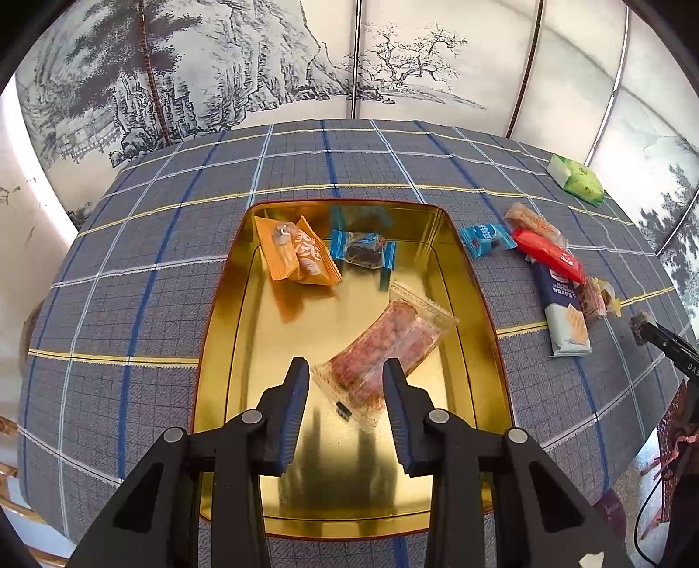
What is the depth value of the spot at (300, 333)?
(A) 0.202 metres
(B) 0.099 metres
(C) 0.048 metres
(A) 0.202 metres
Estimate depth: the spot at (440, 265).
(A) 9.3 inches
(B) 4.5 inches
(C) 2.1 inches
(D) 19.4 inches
(A) 9.3 inches
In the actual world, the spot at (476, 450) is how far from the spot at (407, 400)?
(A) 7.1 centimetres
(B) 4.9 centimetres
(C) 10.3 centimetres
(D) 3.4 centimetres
(D) 3.4 centimetres
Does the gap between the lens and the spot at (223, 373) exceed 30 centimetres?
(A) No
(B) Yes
(A) No
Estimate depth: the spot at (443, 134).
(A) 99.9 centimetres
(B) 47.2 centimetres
(B) 47.2 centimetres
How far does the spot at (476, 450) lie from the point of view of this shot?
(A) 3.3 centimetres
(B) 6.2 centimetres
(B) 6.2 centimetres
